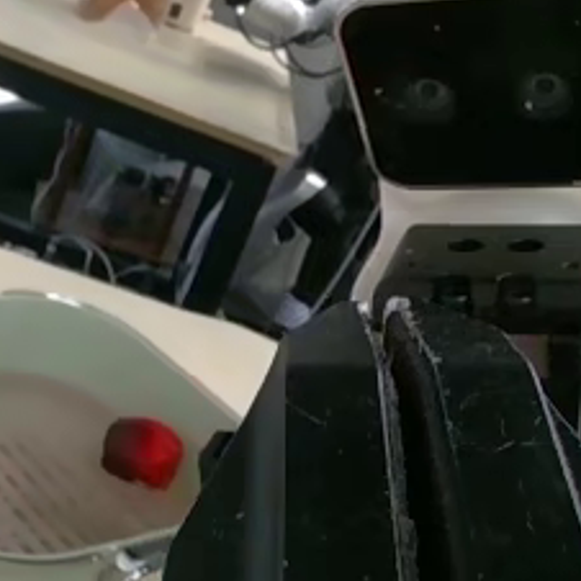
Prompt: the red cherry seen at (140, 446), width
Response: Close to 3.1 cm.

